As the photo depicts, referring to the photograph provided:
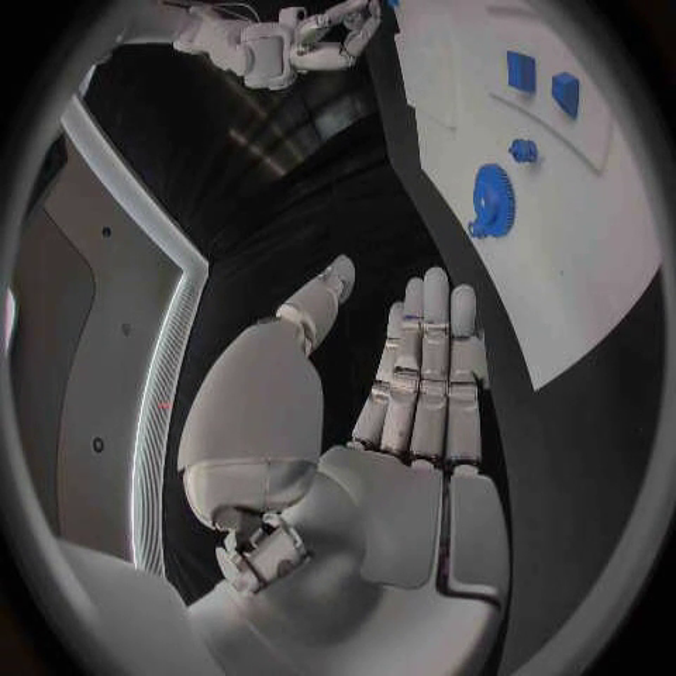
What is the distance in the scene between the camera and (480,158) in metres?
0.141

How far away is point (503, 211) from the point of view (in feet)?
0.425

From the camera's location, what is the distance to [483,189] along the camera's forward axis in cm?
14.1
